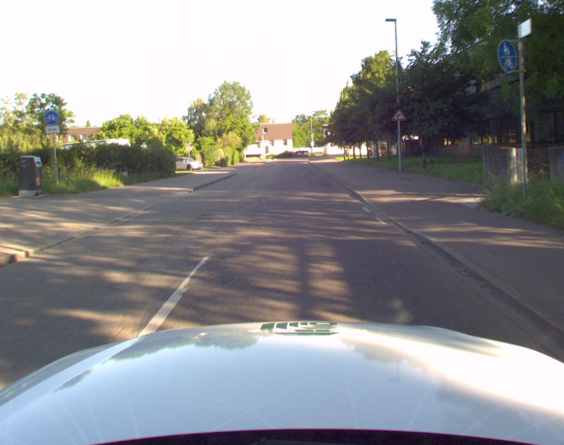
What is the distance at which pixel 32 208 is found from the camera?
42.5 ft

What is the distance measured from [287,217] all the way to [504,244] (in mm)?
4706

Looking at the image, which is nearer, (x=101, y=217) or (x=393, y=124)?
(x=101, y=217)

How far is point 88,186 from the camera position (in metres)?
19.7

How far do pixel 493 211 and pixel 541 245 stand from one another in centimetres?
326

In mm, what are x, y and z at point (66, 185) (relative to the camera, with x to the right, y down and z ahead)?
(-8678, -1529, 19160)

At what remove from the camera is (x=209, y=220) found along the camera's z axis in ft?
33.5

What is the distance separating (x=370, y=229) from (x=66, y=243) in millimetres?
5408

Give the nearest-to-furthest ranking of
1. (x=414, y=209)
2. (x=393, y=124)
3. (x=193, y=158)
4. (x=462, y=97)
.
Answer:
(x=414, y=209)
(x=462, y=97)
(x=393, y=124)
(x=193, y=158)

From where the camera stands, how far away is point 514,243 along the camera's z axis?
651 cm

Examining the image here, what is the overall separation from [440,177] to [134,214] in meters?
11.7

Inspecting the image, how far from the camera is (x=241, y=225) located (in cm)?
918

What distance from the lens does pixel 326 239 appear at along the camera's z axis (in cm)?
771

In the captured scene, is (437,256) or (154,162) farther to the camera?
(154,162)

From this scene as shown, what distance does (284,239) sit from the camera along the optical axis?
780 cm

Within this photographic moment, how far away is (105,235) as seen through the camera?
9167 mm

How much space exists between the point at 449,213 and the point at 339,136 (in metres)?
38.3

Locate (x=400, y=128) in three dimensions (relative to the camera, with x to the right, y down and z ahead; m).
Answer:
(6.71, -5.24, 25.89)

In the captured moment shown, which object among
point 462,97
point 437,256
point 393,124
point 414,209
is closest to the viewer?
point 437,256

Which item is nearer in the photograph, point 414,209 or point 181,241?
point 181,241

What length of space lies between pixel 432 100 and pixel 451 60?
140 inches

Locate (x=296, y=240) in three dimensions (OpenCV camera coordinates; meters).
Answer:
(0.25, 0.25, 7.62)

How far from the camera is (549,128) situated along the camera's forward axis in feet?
81.2
